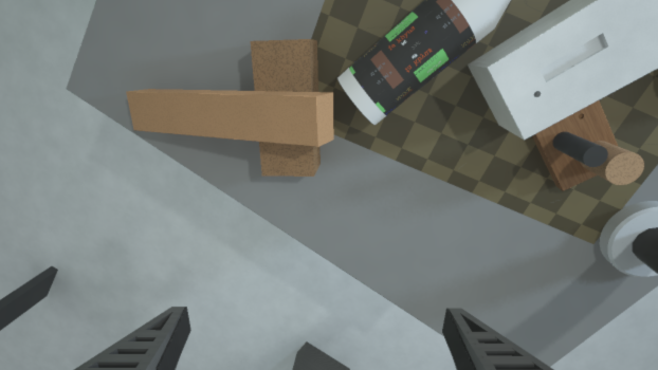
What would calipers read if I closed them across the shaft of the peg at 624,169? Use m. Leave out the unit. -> 0.032
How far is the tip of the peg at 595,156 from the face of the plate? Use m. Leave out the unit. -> 0.065
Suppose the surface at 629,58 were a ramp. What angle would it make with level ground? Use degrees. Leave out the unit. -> 0
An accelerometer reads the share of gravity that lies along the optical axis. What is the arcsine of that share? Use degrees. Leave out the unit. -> 70
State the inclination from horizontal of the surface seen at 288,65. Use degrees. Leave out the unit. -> 0
